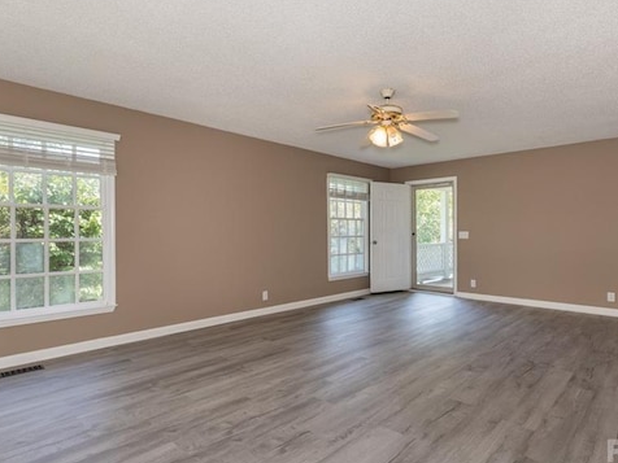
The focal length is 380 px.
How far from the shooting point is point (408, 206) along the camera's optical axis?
24.4 ft

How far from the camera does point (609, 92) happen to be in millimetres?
3419

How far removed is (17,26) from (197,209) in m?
2.45

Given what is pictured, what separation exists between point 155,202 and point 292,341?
220 centimetres

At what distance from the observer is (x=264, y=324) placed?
15.8 feet

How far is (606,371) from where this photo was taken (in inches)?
121

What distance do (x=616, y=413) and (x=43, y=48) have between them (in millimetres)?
4727

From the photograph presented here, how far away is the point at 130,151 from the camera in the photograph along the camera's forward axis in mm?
4182

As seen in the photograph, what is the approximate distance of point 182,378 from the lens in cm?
313

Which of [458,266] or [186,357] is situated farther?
[458,266]

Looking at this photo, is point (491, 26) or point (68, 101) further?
point (68, 101)

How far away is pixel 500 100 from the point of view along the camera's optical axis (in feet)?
12.1

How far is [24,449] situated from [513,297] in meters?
6.24

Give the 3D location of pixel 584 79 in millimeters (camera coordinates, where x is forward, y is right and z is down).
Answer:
(3145, 2366, -1299)

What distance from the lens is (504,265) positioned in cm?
610

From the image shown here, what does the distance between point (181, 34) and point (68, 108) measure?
1.89 m

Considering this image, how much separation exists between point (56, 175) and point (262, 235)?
8.21 ft

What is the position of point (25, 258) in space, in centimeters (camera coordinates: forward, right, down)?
(359, -261, 26)

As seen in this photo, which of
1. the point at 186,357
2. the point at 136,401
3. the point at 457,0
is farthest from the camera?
the point at 186,357

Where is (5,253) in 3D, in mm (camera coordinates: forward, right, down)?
(3491, -2701, 201)

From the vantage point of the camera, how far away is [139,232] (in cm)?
424

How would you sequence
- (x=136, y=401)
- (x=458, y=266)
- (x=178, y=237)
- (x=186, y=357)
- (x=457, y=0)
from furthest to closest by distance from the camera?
(x=458, y=266) → (x=178, y=237) → (x=186, y=357) → (x=136, y=401) → (x=457, y=0)
